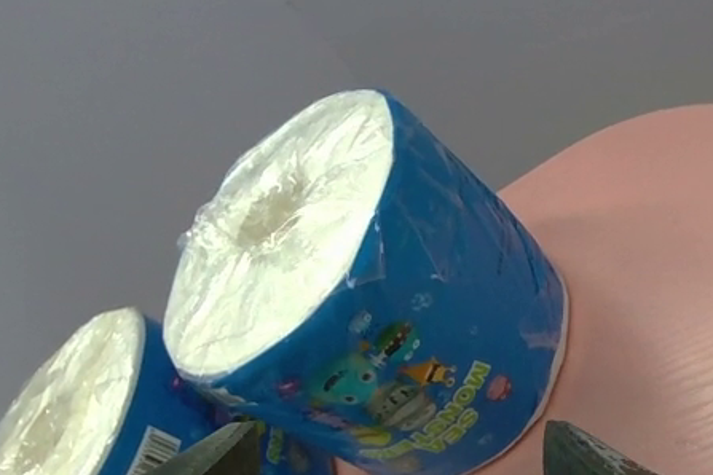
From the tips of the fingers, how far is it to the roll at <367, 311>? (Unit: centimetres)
I'd put it at 4.5 cm.
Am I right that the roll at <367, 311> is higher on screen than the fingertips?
Yes.
